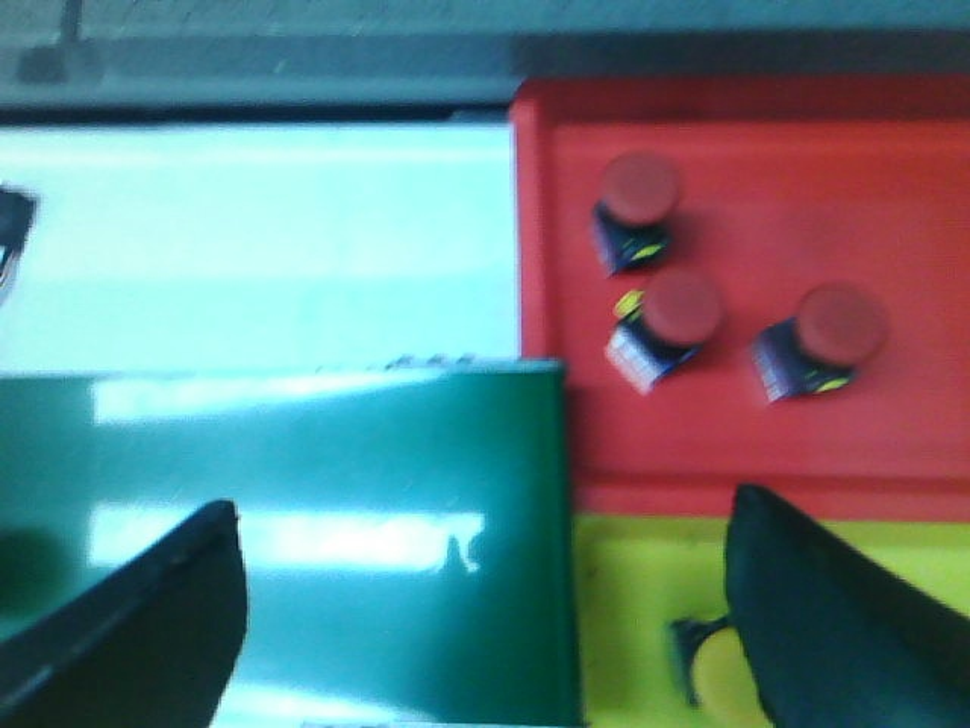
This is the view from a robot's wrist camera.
Q1. For the TCP to reach the yellow tray at [635, 592], what translation is needed in the TCP frame, in m?
A1. 0.073 m right, 0.169 m down, 0.200 m forward.

Q2. To get my fingers lined up with the red tray at [911, 439], which way and how far do I move sideways, in m?
A2. 0.216 m right.

Q3. Would the hand remain short of the red tray at [911, 439] following a 0.19 m forward move along its axis? (Y/N)
A3. Y.

